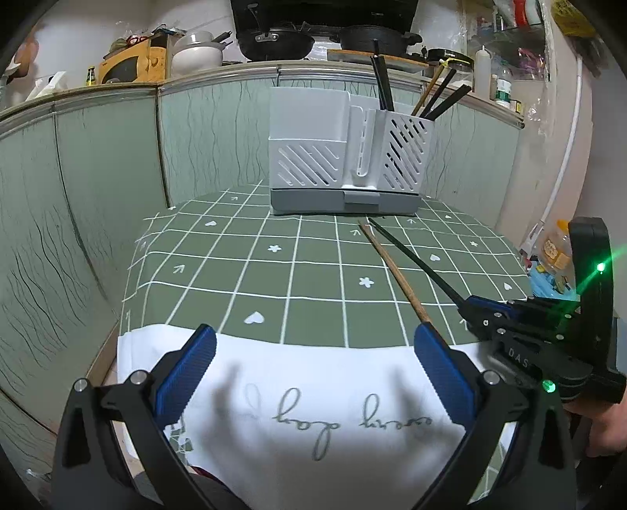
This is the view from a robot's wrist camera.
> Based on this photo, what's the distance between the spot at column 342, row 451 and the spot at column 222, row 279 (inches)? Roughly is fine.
7
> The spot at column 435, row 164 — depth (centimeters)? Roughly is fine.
68
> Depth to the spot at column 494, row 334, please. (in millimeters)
152
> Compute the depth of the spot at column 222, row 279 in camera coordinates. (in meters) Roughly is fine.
0.22
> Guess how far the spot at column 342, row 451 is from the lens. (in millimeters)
102
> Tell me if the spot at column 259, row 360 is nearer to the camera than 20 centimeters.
yes
